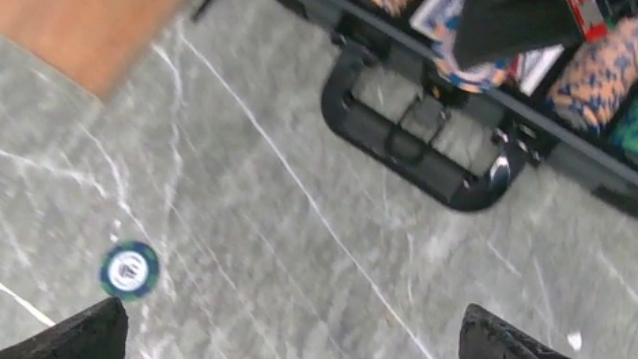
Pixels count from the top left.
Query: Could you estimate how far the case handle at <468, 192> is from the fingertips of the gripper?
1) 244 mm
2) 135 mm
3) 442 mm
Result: 1) 244 mm
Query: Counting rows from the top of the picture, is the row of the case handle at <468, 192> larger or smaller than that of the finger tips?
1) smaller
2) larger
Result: 1) smaller
